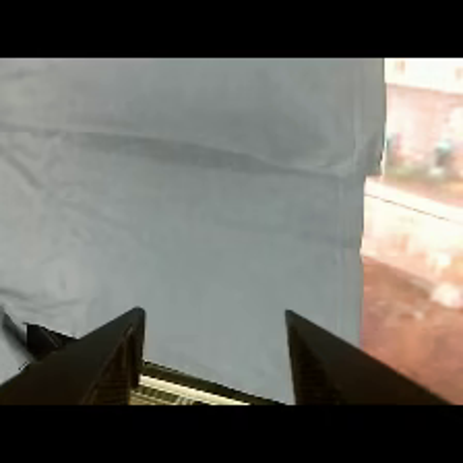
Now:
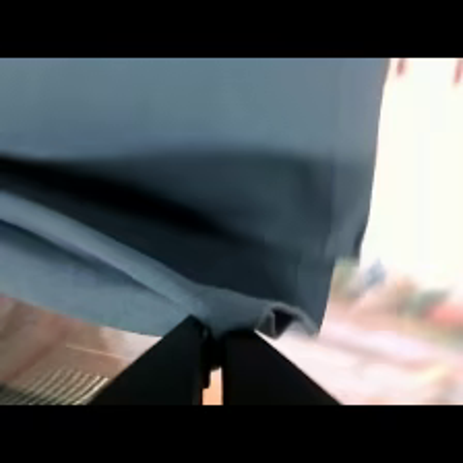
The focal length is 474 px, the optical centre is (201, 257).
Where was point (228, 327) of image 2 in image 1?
on the gripper
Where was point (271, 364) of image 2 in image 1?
on the gripper
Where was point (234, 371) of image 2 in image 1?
on the gripper
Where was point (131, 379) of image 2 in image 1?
on the gripper
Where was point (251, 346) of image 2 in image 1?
on the gripper
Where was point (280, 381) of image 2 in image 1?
on the gripper
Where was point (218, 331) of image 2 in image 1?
on the gripper
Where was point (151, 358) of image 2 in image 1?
on the gripper
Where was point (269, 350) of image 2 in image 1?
on the gripper
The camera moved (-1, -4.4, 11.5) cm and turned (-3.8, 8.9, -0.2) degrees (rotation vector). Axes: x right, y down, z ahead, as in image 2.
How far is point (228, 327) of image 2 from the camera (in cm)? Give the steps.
In image 1: it moves with the camera, so can't triangulate
Depth by eye ≈ 14.5 cm
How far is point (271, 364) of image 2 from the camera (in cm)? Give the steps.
In image 1: it moves with the camera, so can't triangulate
Depth by eye ≈ 11.7 cm
